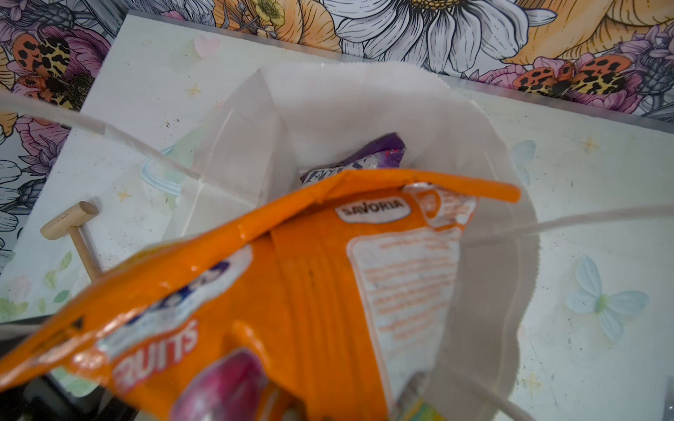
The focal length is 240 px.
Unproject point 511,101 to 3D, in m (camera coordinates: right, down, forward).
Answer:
(0.317, -0.200, 0.412)

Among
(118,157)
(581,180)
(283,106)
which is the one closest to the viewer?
(283,106)

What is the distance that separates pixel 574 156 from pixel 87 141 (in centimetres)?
85.1

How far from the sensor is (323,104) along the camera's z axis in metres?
0.150

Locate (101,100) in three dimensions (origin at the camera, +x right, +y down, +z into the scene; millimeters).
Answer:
(-434, -220, 448)

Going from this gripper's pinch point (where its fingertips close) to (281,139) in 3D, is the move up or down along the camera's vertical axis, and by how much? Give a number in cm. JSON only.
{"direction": "up", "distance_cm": 10.8}

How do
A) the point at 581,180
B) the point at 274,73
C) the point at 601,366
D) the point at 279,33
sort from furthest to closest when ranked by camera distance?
the point at 279,33, the point at 581,180, the point at 601,366, the point at 274,73

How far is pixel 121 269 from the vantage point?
65mm

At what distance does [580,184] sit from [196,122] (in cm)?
66.2

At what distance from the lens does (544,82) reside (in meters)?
0.410

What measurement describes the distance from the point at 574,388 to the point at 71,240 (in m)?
0.810

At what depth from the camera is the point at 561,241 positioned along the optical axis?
36.7 cm

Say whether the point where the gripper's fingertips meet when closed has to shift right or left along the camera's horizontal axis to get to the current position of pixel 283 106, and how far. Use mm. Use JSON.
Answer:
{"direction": "left", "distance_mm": 29}

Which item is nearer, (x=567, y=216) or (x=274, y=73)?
(x=274, y=73)

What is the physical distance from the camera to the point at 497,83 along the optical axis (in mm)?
434

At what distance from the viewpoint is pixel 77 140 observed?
17.12 inches

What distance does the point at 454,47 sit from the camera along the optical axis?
0.395 metres

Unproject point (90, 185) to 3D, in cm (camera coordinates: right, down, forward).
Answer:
(-42.4, -6.3, 41.7)

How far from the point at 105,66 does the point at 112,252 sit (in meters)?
0.348

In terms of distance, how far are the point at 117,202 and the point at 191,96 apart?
0.219m

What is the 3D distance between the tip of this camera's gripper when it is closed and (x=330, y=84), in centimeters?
13.1

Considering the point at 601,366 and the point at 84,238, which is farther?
the point at 84,238

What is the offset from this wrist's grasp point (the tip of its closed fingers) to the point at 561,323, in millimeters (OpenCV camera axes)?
(342, 86, 252)

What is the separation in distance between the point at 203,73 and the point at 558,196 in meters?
0.655

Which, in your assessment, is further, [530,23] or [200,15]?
[200,15]

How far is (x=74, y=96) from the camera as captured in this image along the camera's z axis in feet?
1.594

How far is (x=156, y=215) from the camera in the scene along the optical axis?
0.402m
